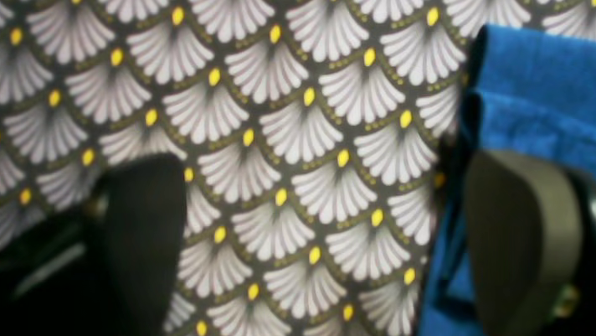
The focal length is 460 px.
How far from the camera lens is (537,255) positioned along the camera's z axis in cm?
7.0

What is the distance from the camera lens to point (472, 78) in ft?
0.58

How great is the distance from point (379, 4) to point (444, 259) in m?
0.10

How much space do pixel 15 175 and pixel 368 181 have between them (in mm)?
139

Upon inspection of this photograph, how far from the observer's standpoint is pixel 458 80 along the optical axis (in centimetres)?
17.7

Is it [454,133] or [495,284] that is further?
[454,133]

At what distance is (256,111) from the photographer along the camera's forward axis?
18.1 centimetres

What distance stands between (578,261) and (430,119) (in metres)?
0.11

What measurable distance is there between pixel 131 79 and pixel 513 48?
144 millimetres

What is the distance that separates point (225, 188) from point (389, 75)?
0.08 meters

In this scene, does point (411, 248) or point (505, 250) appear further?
point (411, 248)

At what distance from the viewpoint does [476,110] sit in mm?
163

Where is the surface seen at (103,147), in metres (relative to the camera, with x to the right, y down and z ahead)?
(-0.076, -0.007, 0.186)

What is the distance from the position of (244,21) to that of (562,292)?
0.490ft

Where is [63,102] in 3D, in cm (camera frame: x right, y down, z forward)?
(-9.1, -2.5, 18.7)

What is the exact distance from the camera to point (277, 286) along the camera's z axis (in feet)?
0.59

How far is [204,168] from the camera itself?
183 mm

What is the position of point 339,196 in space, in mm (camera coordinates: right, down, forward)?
(17, 12, 179)

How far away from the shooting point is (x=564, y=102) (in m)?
0.17

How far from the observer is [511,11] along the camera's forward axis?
0.17 metres
